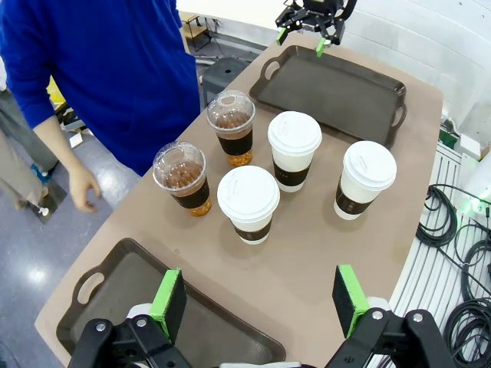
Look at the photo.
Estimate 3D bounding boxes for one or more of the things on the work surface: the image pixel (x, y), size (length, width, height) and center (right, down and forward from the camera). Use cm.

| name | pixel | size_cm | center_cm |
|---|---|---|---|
| white paper coffee cup | [248, 195] | [8.6, 8.0, 17.0] | [0.9, 5.1, 46.8] |
| white paper coffee cup | [370, 168] | [8.5, 7.8, 16.9] | [20.5, 0.8, 47.5] |
| clear plastic cup | [179, 168] | [8.8, 7.0, 16.8] | [-10.3, 0.6, 50.6] |

